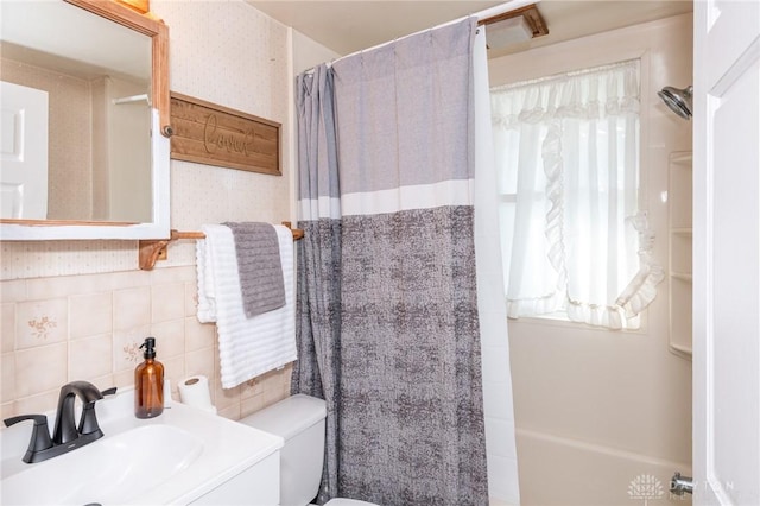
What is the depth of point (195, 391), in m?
1.35
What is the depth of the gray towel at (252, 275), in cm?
148.3
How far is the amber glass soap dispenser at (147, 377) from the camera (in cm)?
121.4
